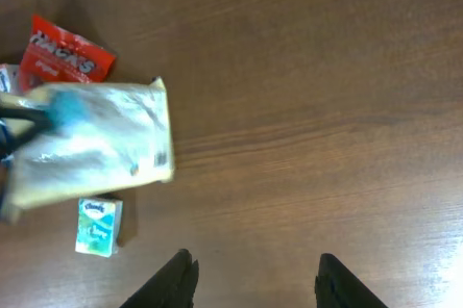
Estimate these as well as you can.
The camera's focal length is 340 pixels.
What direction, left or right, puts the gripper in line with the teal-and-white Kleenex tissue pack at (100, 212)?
Left.
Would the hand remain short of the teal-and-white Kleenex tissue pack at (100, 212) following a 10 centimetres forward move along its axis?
Yes.
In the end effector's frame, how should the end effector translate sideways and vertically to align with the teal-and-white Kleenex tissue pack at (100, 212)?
20.4 centimetres to the left and 19.4 centimetres down.
